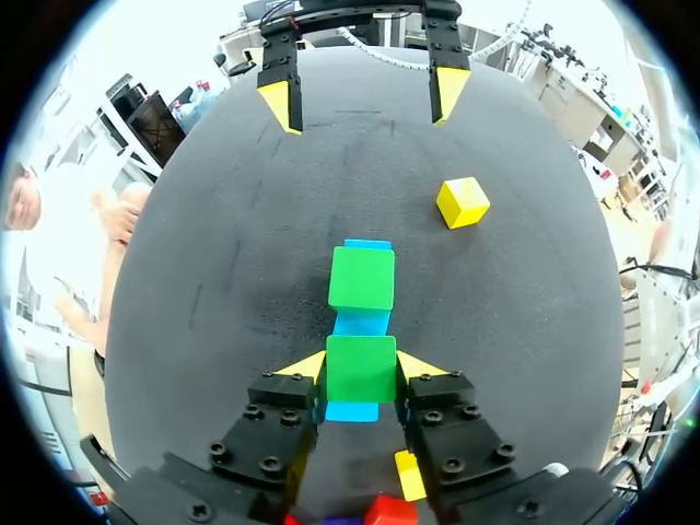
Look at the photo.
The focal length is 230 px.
How far off is pixel (x=403, y=127) from whoever took this picture, in cm?

23.2 centimeters

How far is pixel (x=393, y=173) to pixel (x=466, y=315), in cm?

14.3 centimeters

Estimate the camera's range to pixel (x=466, y=315). [cm]

15.8 centimeters

10 centimeters — is pixel (x=393, y=173) closer than that to the camera? Reply YES or NO.

NO

How far is pixel (x=316, y=182) from where the picture was taken, in cm?

20.4 centimeters

Give me the range from the camera to pixel (x=228, y=238). [cm]

18.6 centimeters

what is distance of pixel (x=174, y=292) to the camera
[cm]

16.9 centimeters

